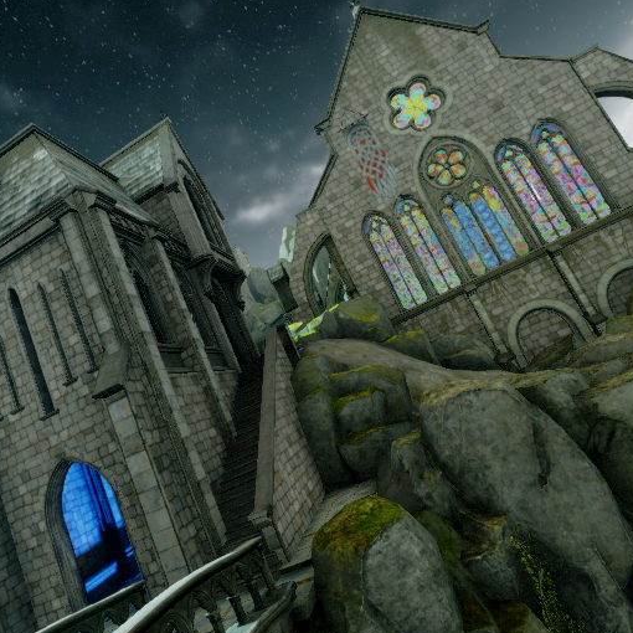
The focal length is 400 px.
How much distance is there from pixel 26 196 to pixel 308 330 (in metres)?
14.2

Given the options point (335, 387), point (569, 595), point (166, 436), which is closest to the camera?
point (569, 595)

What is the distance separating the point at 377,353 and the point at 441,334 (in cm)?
729

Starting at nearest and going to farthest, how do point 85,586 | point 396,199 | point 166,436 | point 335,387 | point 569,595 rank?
1. point 569,595
2. point 166,436
3. point 85,586
4. point 335,387
5. point 396,199

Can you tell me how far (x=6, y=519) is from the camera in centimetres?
1211

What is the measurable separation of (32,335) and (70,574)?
7.72m

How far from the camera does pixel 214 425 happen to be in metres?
14.0

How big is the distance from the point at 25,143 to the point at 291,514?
18265 millimetres

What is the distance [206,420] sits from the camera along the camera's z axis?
13.7m

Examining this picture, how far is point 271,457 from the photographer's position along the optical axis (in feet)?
37.3

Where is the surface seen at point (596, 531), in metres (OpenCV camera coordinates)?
(6.17, 4.80, 9.07)

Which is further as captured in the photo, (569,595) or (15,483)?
(15,483)

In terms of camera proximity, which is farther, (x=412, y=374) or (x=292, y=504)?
(x=412, y=374)

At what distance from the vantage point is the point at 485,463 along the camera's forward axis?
956 cm

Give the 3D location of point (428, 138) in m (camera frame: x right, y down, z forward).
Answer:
(7.02, -11.23, 26.29)

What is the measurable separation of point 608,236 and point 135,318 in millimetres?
25021

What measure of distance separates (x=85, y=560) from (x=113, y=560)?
1.12m

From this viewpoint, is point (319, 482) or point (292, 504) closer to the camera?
point (292, 504)

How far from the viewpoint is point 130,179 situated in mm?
21014

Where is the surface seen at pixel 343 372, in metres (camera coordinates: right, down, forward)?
(1.08, 2.43, 16.86)

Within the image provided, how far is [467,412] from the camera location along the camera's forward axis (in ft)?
32.5

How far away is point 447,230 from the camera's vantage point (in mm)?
25626

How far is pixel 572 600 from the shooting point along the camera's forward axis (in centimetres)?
875
